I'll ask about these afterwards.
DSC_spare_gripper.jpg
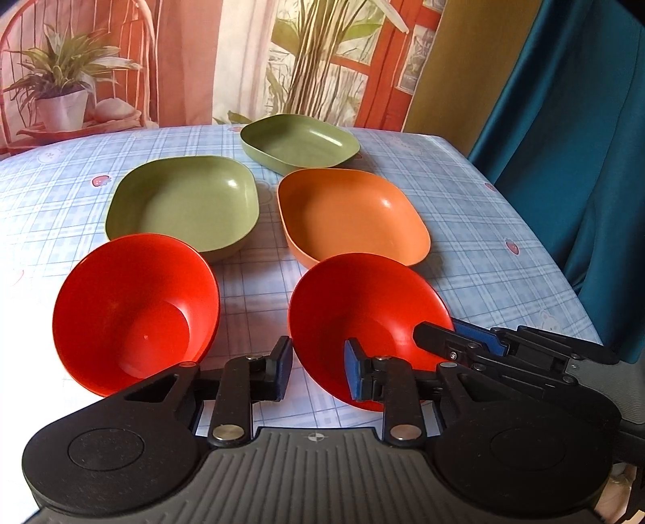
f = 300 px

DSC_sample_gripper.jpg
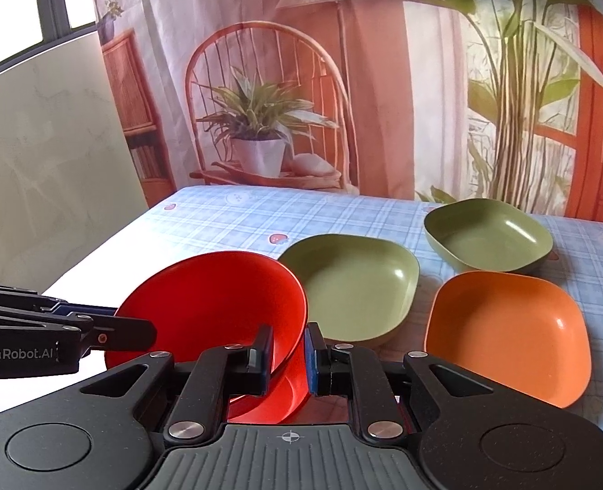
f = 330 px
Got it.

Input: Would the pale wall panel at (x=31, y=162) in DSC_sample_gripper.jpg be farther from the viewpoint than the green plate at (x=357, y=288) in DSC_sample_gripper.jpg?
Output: yes
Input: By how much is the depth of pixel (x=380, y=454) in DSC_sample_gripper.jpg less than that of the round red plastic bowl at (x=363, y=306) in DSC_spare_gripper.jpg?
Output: 16.6 centimeters
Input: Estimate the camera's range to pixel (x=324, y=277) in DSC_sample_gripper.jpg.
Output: about 37.4 centimeters
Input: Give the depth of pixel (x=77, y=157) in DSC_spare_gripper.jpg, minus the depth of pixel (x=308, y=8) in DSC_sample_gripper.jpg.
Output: -16.4 centimeters
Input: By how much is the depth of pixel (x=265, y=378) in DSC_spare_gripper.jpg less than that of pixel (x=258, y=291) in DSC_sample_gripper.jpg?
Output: 10.1 centimeters
